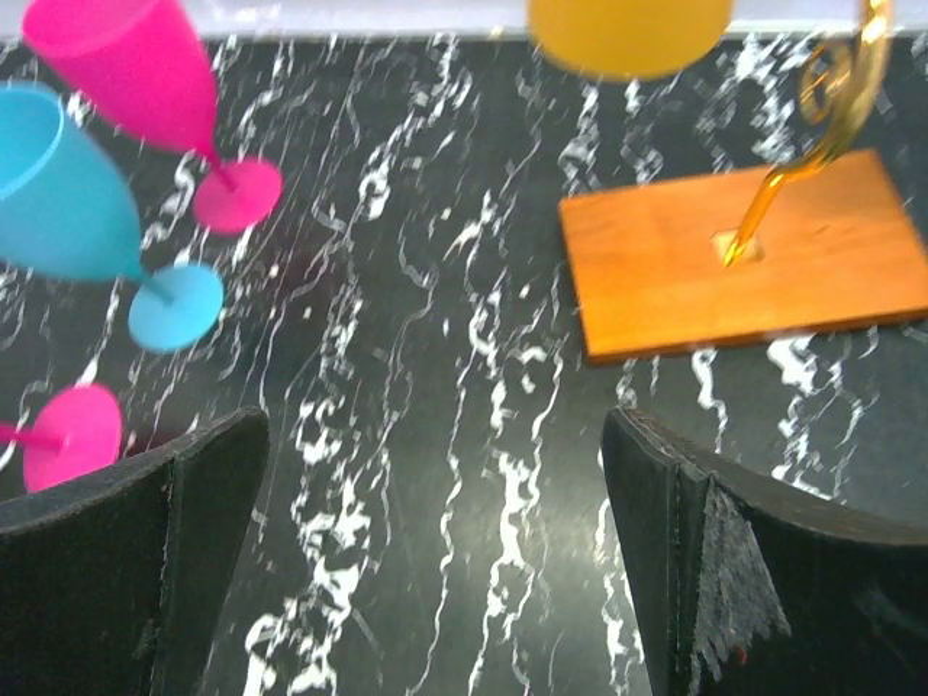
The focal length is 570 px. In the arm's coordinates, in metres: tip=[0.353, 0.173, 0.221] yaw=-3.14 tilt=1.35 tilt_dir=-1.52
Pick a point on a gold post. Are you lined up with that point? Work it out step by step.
Gold post: pixel (851, 80)
Where the gripper would land if lowered vertically: (503, 537)
Offset right in the picture ≈ 0.160 m
Offset up in the picture ≈ 0.145 m
Picture right, in the arm's axes = (cos(yaw), sin(yaw)) = (cos(-3.14), sin(-3.14)) = (-1.000, -0.002)
Picture up, in the arm's axes = (-sin(yaw), cos(yaw)) = (0.002, -1.000)
Move = offset right × picture right + offset up × picture up = 0.160 × (-1.000, -0.002) + 0.145 × (0.002, -1.000) = (-0.160, -0.145) m
New position = tip + move = (0.353, 0.173) + (-0.160, -0.145) = (0.193, 0.028) m
Length of the move = √((-0.160)² + (-0.145)²) = 0.216 m
Lined up (within 0.02 m)? 0.216 ≥ 0.02, so no
